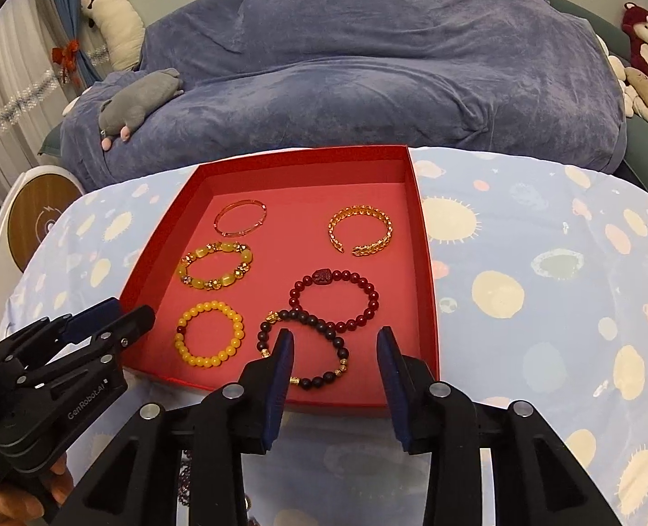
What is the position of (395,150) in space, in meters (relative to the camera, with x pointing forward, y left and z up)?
(0.266, -0.071, 0.115)

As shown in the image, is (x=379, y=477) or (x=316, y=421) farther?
(x=316, y=421)

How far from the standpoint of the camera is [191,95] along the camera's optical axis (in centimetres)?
92.8

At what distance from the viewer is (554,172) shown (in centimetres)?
28.0

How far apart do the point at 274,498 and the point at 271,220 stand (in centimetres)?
25.1

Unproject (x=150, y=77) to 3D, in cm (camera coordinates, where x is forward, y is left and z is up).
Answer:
(87.4, 76.9, 81.6)

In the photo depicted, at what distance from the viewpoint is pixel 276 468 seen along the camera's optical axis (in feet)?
0.485

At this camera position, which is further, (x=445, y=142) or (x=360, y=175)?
(x=445, y=142)

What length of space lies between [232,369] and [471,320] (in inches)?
7.19

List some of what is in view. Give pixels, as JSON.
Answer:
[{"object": "red bead bracelet", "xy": [333, 298]}, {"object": "dark bead bracelet", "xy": [306, 349]}]

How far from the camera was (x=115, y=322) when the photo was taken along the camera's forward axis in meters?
0.133

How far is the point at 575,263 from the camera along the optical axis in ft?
0.644

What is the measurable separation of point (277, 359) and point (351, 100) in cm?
74.4

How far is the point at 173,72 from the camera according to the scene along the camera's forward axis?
0.963 meters

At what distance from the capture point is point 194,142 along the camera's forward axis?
0.780 m

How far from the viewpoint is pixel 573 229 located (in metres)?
0.221

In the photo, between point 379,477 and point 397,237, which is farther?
point 397,237

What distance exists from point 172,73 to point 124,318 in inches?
53.34
